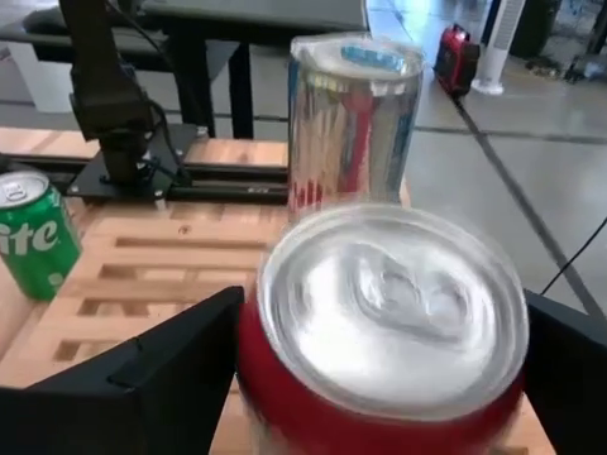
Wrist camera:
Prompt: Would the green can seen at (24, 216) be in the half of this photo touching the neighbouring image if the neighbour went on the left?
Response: yes

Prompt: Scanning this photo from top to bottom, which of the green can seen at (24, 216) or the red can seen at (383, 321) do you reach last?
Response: the red can

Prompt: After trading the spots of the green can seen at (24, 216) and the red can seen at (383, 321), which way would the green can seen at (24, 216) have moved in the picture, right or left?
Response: right

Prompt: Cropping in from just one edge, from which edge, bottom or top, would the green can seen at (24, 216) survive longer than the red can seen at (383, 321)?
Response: bottom

